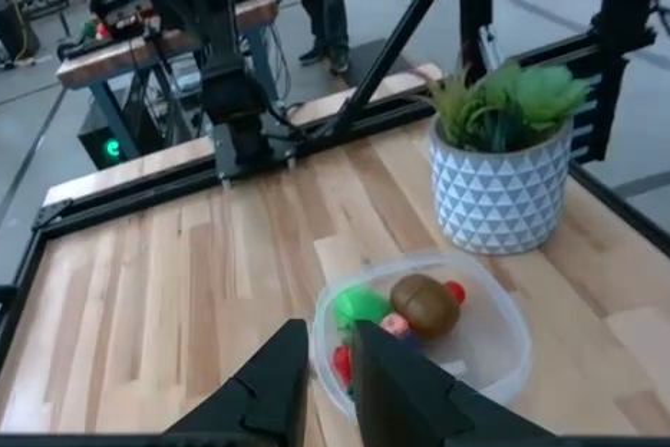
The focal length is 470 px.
the green ball at column 359, row 303 side relative to gripper (left/right): right
depth to the green ball at column 359, row 303 (mm): 423
forward reach from the jaw tips to the red strawberry at column 452, row 286 (mm): 314
the red strawberry at column 452, row 286 left or right of hand: right
